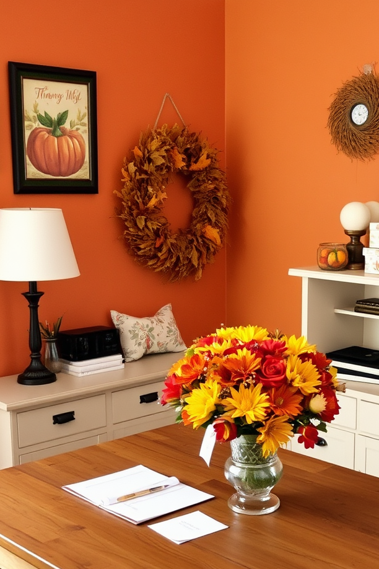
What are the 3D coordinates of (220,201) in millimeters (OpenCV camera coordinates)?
(163, -429, 4222)

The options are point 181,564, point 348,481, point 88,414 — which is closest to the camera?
point 181,564

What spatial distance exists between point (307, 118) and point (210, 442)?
2425 millimetres

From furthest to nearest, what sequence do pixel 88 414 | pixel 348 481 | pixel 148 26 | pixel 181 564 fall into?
pixel 148 26 > pixel 88 414 > pixel 348 481 > pixel 181 564

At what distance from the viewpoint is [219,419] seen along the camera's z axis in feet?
5.83

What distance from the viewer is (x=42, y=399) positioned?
10.4ft

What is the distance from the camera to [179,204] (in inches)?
164

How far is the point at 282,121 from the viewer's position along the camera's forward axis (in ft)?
13.4

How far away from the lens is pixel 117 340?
373 cm

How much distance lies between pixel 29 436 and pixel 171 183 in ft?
5.10

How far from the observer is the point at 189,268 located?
4.19 metres

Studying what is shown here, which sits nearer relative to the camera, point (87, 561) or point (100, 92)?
point (87, 561)

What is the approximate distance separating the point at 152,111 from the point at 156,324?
104 cm

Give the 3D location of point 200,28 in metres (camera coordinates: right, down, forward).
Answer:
(0.06, -1.29, 4.20)

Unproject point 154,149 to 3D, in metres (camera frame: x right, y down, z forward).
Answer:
(-0.16, -0.64, 3.91)

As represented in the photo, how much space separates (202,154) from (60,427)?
1.59 meters

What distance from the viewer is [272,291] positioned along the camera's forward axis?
4.20 meters

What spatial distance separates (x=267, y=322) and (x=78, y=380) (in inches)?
47.7

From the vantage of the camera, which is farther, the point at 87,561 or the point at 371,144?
the point at 371,144

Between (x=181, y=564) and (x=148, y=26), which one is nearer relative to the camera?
(x=181, y=564)

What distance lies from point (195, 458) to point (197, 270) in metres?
2.00

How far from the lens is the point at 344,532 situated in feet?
5.93

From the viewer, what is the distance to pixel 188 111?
418 cm
